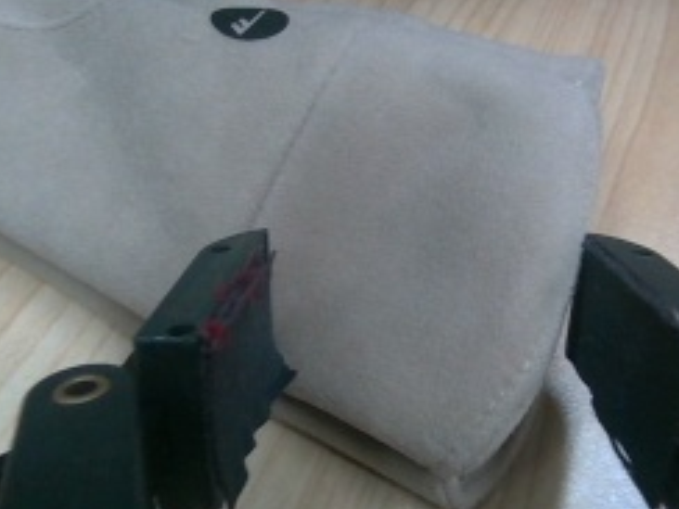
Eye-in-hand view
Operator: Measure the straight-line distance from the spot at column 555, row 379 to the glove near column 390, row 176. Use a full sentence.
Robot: The estimated distance from the glove near column 390, row 176 to the spot at column 555, row 379 is 0.043 m.
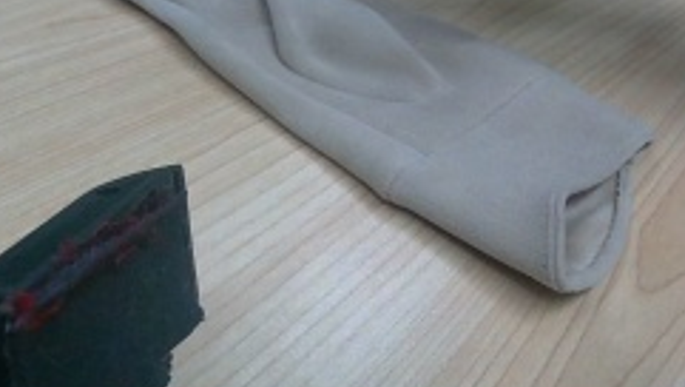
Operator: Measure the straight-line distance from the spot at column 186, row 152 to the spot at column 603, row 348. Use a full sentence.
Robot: The estimated distance from the spot at column 603, row 348 to the spot at column 186, row 152 is 0.132 m.
